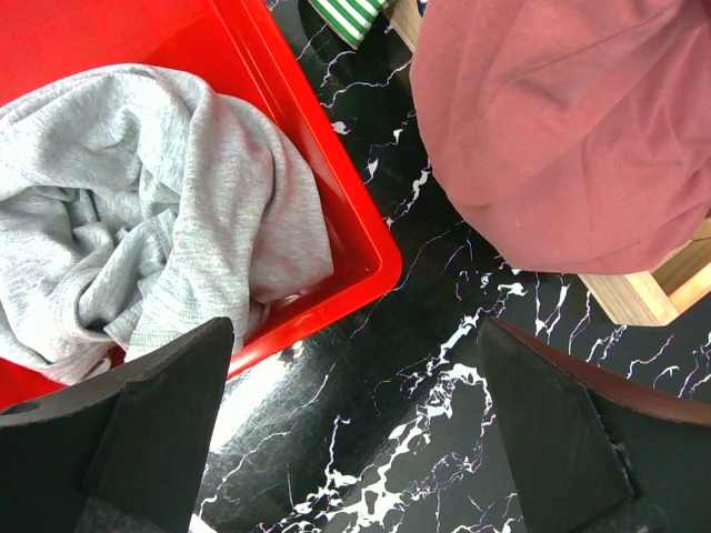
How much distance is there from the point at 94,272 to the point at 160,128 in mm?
93

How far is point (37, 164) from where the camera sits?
0.234m

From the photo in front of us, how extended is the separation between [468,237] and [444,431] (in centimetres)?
15.2

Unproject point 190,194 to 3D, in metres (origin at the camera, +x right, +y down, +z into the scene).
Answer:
(-0.088, -0.040, 0.226)

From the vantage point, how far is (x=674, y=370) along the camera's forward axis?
0.351 meters

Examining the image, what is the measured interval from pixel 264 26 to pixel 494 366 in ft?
0.798

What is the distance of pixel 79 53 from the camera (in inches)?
12.89

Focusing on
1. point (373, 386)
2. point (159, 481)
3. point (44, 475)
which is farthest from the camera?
point (373, 386)

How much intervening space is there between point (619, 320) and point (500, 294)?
95 millimetres

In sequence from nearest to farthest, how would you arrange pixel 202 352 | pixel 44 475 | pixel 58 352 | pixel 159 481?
pixel 44 475
pixel 159 481
pixel 202 352
pixel 58 352

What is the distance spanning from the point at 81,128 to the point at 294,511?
29.4 cm

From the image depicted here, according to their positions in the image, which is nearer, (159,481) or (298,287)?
(159,481)

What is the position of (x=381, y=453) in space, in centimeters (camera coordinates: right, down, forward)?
(1.6, 13.8, 32.8)

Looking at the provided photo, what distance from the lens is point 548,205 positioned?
234 mm

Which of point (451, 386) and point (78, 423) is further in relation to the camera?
point (451, 386)

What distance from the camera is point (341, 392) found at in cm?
32.9

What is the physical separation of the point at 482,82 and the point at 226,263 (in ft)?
0.487

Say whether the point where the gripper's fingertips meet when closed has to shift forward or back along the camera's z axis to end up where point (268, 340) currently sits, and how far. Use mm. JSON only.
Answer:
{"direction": "forward", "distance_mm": 99}

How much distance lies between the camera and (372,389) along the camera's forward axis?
0.331 m

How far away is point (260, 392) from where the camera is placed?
32.5cm

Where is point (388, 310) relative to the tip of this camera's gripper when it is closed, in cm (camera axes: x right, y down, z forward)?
(2.4, 1.1, 18.7)

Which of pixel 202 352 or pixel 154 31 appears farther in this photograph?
pixel 154 31

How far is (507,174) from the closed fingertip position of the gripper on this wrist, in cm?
12.2

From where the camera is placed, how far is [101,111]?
258mm

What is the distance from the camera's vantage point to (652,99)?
192 millimetres

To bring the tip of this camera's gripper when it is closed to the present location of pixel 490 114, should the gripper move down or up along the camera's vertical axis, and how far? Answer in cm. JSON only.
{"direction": "up", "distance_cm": 9.0}

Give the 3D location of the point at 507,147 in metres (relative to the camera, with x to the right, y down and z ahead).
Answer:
(0.069, -0.059, 0.204)
